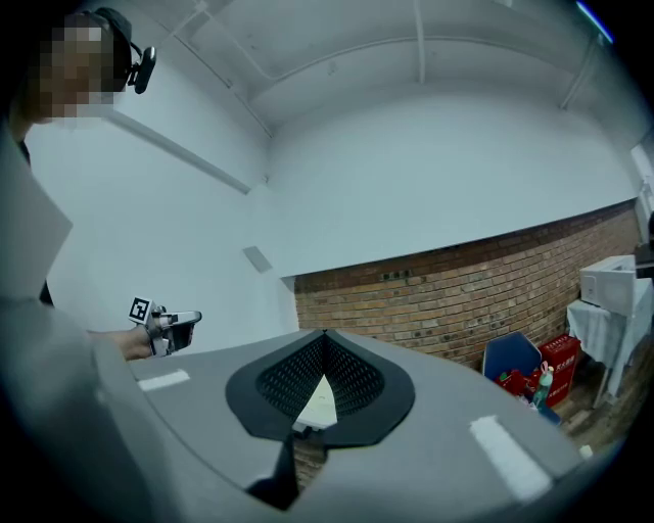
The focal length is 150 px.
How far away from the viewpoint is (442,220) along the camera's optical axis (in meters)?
0.764

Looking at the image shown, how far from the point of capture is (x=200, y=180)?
2.538 ft

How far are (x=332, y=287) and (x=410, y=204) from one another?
0.765 metres

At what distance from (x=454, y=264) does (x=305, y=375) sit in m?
1.119

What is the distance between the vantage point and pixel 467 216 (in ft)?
2.322

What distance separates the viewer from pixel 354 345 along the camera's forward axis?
8.3 centimetres

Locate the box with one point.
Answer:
(319, 401)

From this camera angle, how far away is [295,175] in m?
1.185

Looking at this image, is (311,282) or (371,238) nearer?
(371,238)

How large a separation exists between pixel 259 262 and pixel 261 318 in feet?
1.363

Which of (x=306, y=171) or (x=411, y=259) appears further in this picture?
(x=306, y=171)

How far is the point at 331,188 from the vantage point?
1.048 metres

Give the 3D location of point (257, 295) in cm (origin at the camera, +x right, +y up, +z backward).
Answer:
(-52.5, -28.1, -106.8)

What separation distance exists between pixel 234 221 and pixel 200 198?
28.0 centimetres

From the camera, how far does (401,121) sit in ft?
2.959

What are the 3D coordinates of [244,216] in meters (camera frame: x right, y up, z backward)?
(-0.644, 0.324, -1.092)

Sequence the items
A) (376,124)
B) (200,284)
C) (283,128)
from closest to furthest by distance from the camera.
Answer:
(200,284) < (376,124) < (283,128)

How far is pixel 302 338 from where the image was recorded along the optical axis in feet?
0.302
